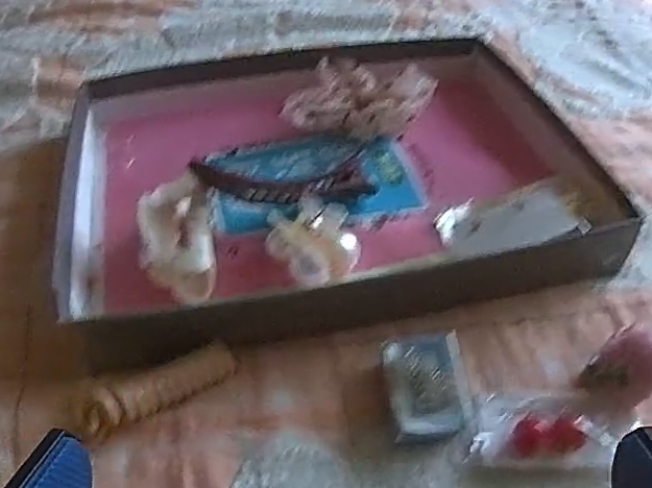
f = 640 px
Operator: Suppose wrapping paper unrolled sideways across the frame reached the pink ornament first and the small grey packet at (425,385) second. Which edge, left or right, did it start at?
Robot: Right.
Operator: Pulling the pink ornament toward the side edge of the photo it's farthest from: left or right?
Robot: Left.
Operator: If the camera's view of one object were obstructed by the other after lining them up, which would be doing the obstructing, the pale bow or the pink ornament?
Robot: The pink ornament.
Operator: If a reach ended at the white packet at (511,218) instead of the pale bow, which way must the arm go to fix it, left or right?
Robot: Left.
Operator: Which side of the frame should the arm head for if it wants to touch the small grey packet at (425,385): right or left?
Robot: Right.
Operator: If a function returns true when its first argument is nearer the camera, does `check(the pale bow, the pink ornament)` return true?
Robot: No.
